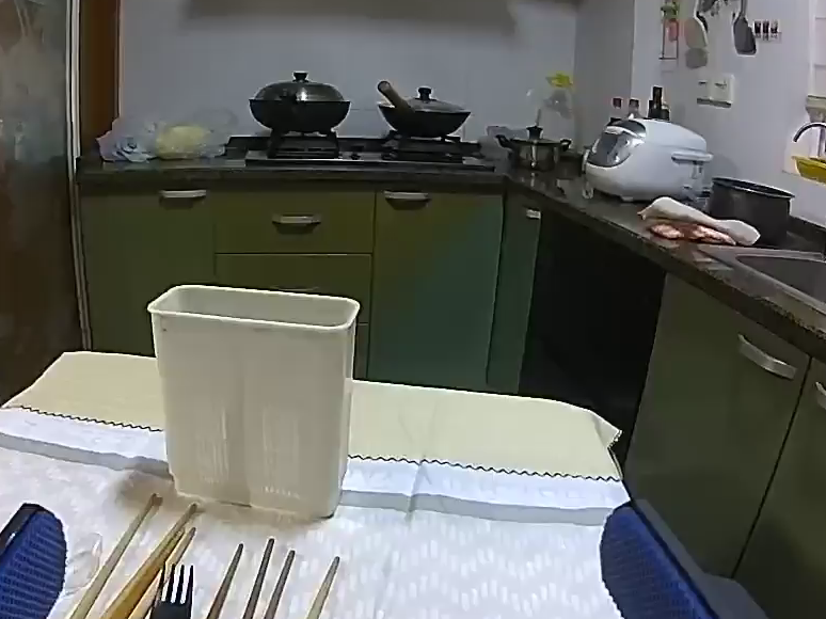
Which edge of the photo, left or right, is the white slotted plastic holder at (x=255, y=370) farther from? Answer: right
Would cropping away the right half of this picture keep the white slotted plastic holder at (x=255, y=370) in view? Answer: yes
